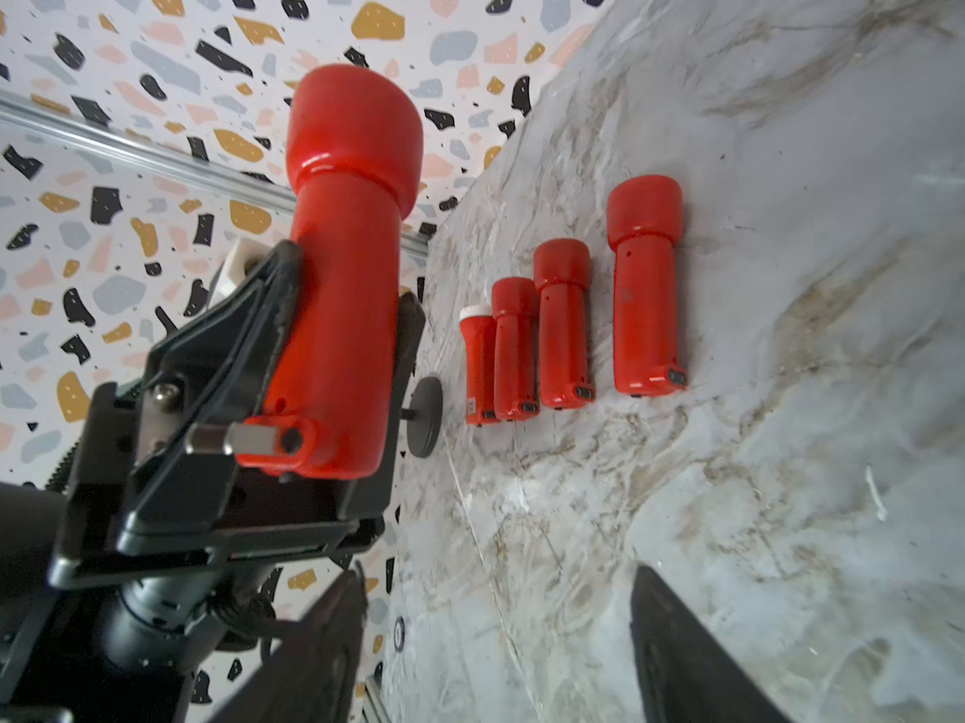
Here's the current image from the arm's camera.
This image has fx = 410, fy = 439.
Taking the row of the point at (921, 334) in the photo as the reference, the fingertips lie below it.
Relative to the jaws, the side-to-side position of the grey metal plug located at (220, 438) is 0.074 m left.
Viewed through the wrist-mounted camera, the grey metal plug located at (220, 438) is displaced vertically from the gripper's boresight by 0.022 m up.
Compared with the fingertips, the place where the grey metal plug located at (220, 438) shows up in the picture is higher.
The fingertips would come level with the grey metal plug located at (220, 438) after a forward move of 0.024 m.
